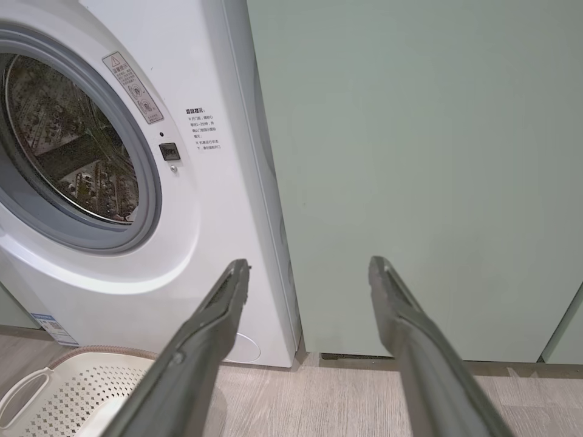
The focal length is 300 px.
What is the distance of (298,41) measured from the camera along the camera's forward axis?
28.2 centimetres

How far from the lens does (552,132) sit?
0.944 feet

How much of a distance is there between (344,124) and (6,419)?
2.354 ft

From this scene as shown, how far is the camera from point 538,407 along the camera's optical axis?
50.7 centimetres

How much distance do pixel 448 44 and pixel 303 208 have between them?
9.21 inches

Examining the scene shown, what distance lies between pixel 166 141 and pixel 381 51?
10.84 inches

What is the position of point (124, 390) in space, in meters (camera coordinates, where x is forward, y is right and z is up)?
(0.602, -0.341, -0.352)

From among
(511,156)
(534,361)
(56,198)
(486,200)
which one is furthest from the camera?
(56,198)

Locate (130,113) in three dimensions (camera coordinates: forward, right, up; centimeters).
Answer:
(37.6, -20.3, 13.1)

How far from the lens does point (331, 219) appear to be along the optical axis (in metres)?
0.390

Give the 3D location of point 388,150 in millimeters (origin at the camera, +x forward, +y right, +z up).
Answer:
(326, 109, 76)

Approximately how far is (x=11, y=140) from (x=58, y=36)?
298mm

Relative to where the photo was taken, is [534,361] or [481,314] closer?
[481,314]

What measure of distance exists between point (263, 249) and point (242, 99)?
20.8 cm

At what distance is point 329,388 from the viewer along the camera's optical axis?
1.945ft

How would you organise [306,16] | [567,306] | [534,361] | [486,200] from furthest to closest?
[534,361] > [567,306] > [486,200] > [306,16]

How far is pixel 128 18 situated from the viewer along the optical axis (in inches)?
11.39

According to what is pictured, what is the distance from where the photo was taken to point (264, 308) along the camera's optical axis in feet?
1.671

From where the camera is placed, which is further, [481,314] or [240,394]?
[240,394]

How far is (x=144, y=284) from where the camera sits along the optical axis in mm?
548

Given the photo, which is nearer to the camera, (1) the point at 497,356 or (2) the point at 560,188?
(2) the point at 560,188

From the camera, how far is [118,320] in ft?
2.029

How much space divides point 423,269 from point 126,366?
0.561 m
